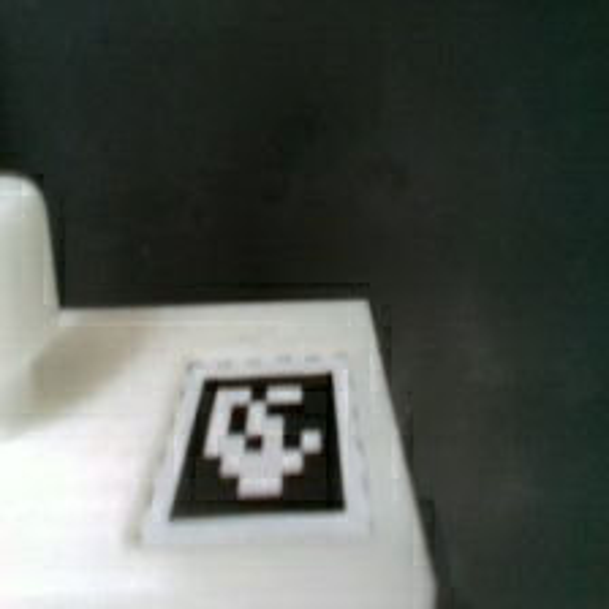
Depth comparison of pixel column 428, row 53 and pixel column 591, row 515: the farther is pixel column 591, row 515.
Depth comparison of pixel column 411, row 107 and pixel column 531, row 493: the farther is pixel column 531, row 493.
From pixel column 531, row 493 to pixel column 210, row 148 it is 0.122 m.
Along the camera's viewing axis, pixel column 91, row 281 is 0.129 m out.
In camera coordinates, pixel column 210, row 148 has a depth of 0.122 m.
